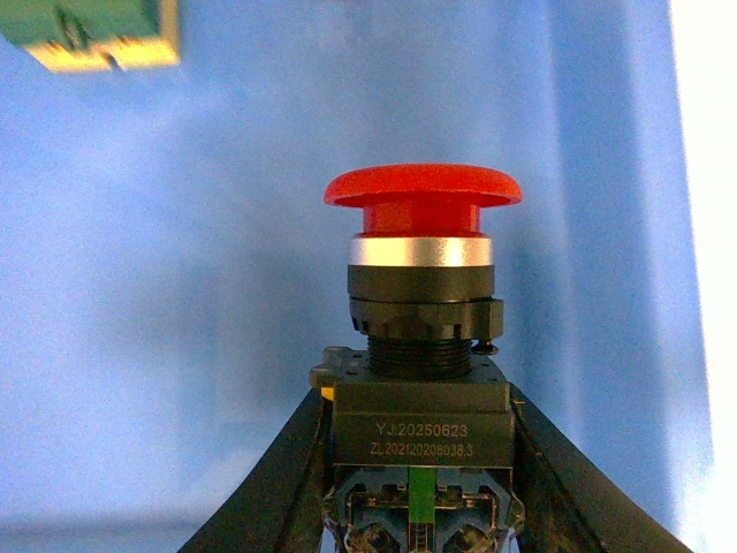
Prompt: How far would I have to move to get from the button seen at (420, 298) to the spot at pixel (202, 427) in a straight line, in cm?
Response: 10.0

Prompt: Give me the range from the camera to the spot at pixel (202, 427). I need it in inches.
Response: 5.7

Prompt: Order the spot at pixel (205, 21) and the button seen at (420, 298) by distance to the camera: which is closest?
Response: button seen at (420, 298)

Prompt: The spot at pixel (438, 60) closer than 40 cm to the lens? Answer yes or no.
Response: Yes

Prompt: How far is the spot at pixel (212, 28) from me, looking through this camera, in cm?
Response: 16.0

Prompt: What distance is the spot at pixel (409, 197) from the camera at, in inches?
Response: 3.1

